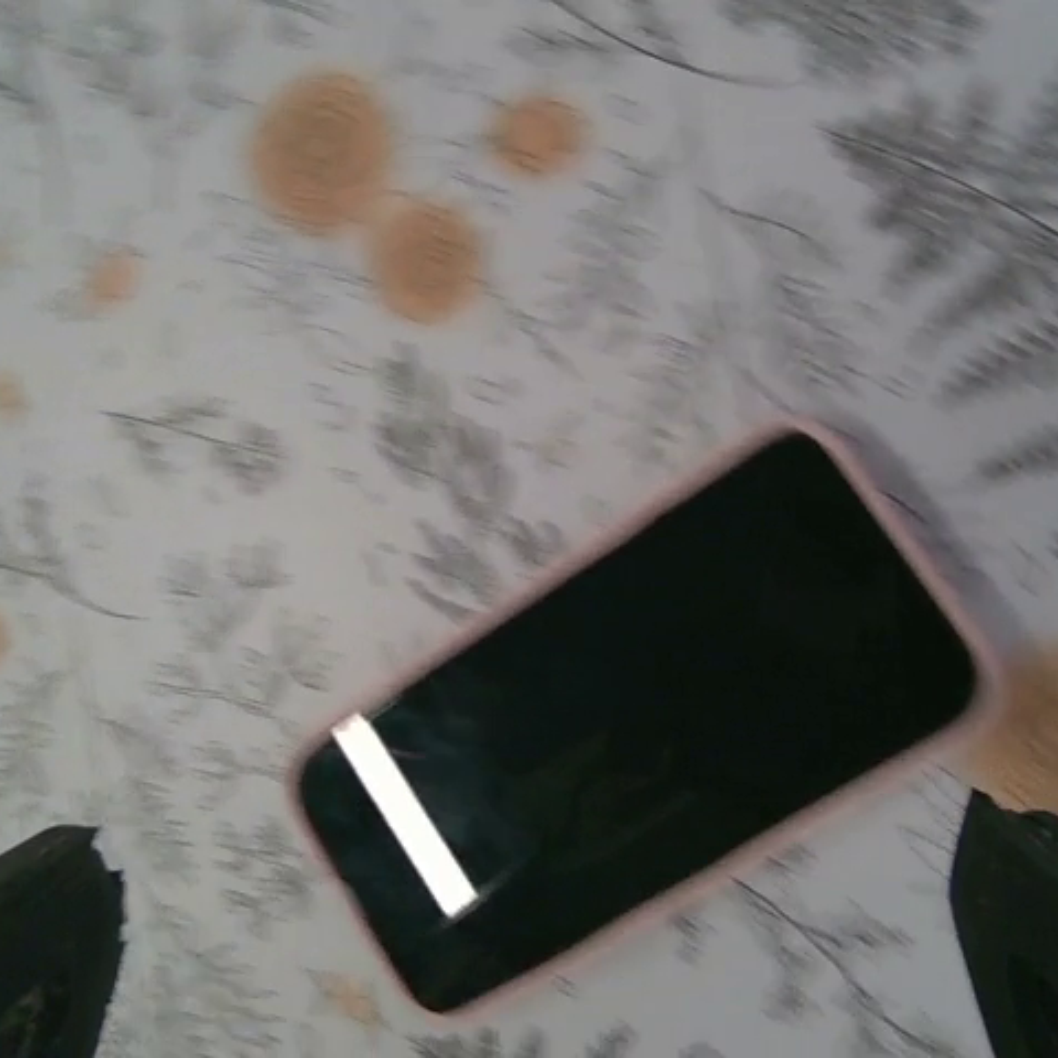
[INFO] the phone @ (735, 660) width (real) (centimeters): 8
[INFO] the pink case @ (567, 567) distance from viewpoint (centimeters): 22
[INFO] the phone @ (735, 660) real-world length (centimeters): 15
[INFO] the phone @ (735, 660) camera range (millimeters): 200
